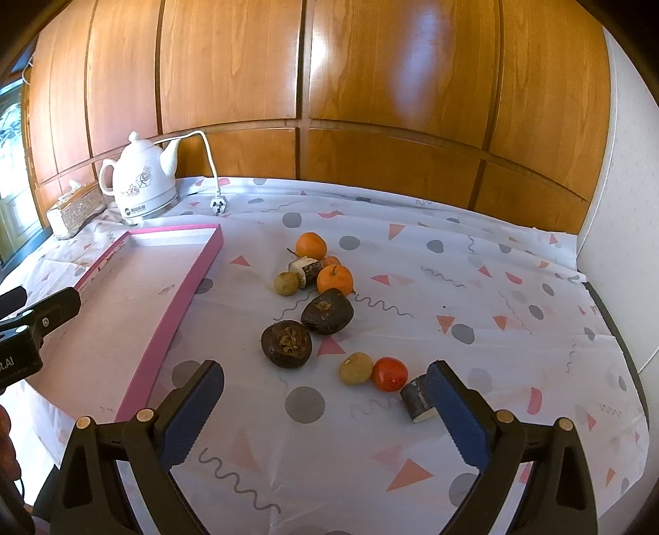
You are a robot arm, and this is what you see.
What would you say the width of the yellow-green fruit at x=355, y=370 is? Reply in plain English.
Something like 1.1 inches.
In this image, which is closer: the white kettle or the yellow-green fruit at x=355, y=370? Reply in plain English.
That would be the yellow-green fruit.
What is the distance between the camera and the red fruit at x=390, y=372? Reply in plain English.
The red fruit at x=390, y=372 sits about 7.3 inches away.
